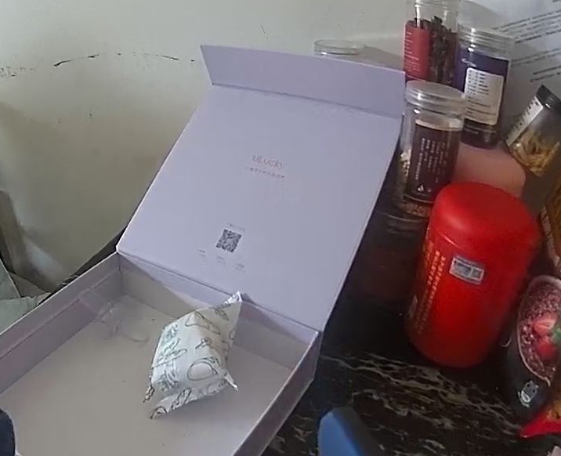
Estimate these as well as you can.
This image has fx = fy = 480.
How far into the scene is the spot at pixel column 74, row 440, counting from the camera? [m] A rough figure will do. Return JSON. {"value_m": 0.33}
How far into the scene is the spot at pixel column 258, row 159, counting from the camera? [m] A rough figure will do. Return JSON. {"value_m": 0.48}
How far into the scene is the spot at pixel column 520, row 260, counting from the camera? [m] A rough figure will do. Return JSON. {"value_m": 0.38}
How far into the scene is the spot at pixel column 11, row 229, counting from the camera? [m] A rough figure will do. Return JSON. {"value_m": 0.94}
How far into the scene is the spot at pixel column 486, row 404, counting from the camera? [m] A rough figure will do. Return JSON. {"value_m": 0.40}
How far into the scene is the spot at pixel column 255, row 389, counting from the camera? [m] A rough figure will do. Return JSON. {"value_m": 0.40}
